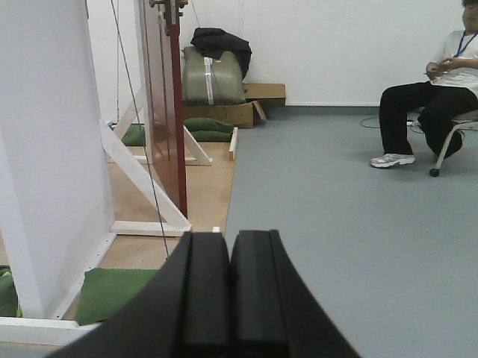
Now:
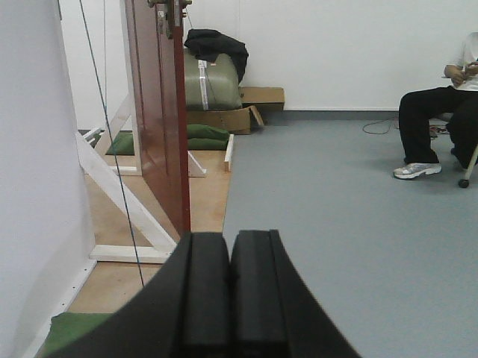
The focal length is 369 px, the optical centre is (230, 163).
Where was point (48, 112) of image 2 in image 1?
[78, 100]
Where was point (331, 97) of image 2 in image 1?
[330, 93]
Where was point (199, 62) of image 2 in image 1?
[205, 59]
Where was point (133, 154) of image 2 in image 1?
[143, 144]
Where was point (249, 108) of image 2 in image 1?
[252, 103]
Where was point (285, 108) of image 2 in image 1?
[286, 103]
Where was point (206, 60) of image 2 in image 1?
[212, 57]
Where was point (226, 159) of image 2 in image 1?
[231, 150]
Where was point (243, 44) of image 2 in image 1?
[246, 42]
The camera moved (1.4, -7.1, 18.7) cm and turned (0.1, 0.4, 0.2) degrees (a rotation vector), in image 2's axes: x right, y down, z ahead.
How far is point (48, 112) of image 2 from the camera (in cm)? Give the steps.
Same point in image 1: (78, 100)
Lens distortion: small
Corrected for the turn = (78, 100) rotated by (-0.1, -0.4, -0.2) degrees = (75, 101)
Parallax in x = 75 - 48 = 27 px
Pixels from centre = 75 - 230 = -155 px
Depth = (focal length * move right - pixels from centre * move ahead) / parallax = (369 * 1.4 - (-155) * 18.7) / 27 = (516.6 - (-2898.5)) / 27 = 3415.1 / 27 = 126.5 cm
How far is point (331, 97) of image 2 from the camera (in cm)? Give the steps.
Same point in image 1: (330, 93)
Lens distortion: small
Corrected for the turn = (330, 93) rotated by (-0.1, -0.4, -0.2) degrees = (327, 93)
Parallax in x = 327 - 331 = -4 px, too small to triangulate
Estimated depth ~ 379.4 cm
